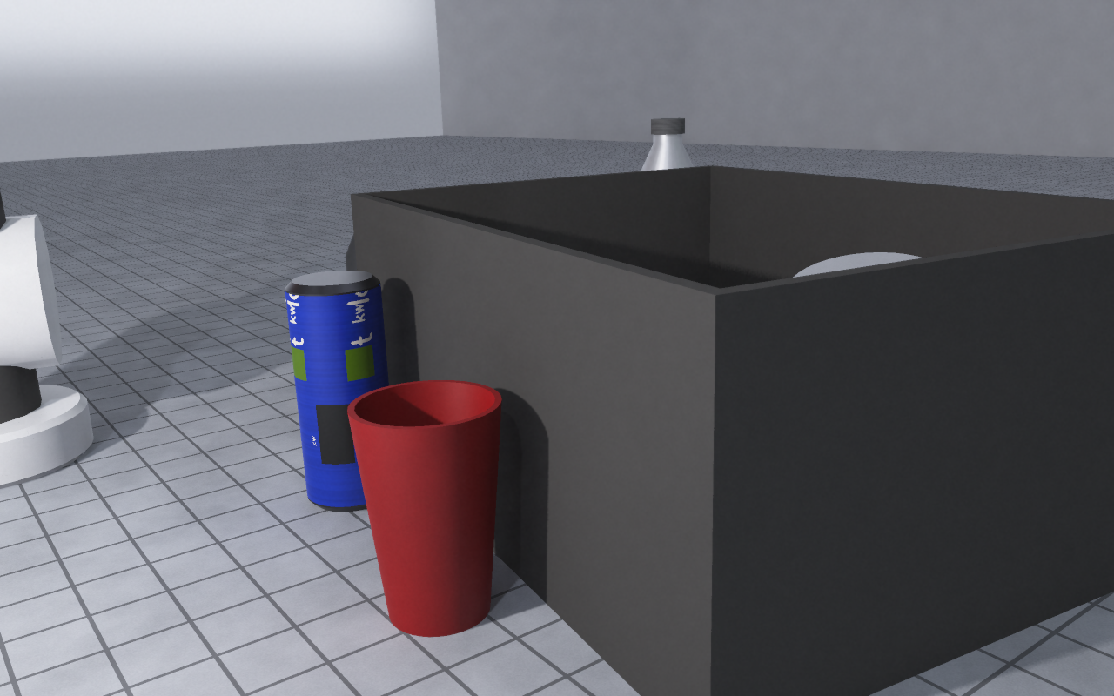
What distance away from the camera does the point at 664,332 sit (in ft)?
1.050

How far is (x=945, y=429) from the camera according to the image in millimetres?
357

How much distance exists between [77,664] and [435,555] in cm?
16.2

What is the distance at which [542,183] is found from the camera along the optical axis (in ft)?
2.267

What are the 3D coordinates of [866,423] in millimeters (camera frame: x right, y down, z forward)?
(110, 27, 336)

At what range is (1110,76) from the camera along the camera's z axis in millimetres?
2652

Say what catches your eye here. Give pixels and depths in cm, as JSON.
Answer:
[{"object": "cup", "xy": [431, 498], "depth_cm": 39.5}]

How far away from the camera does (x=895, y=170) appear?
8.286 ft

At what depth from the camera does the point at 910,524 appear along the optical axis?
0.359m

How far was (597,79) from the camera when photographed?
14.433ft

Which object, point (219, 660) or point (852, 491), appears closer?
point (852, 491)

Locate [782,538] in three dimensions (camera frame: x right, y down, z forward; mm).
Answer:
(79, 66, 329)

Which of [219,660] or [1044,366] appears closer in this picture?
[1044,366]

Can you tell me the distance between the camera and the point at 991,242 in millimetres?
539

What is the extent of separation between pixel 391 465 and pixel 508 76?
15.760 feet

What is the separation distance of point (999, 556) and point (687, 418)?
170 mm

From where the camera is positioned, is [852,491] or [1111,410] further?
[1111,410]

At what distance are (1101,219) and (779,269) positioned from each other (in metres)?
0.249
